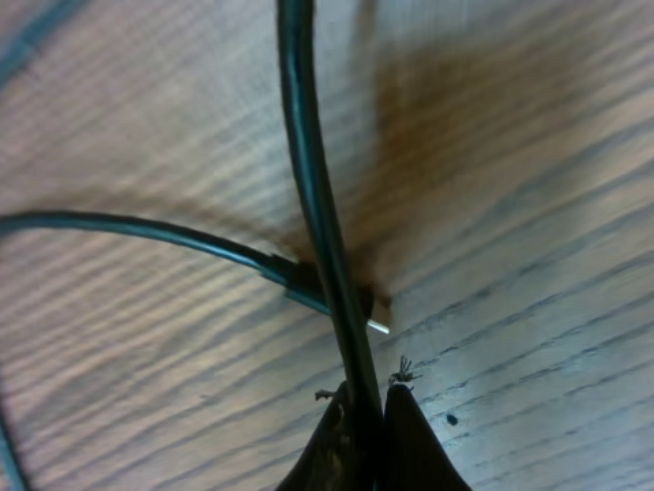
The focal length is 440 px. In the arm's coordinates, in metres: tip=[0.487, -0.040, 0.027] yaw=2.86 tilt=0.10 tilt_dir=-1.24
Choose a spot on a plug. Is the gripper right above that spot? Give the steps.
Plug: at (308, 288)
Where the gripper would land: (390, 329)
Offset right in the image ≈ -0.022 m
Offset up in the image ≈ 0.012 m
Image right, in the arm's axes = (cos(yaw), sin(yaw)) = (cos(2.86), sin(2.86)) = (-0.961, 0.278)
Image up, in the arm's axes = (-sin(yaw), cos(yaw)) = (-0.278, -0.961)
Move = offset right · image right + offset up · image up = -0.022 · (-0.961, 0.278) + 0.012 · (-0.278, -0.961) = (0.018, -0.018) m
New position = tip + move = (0.487, -0.040) + (0.018, -0.018) = (0.505, -0.058) m
Length of the move = √(0.018² + (-0.018)²) = 0.025 m
Lined up (within 0.02 m)? 0.025 ≥ 0.02, so no
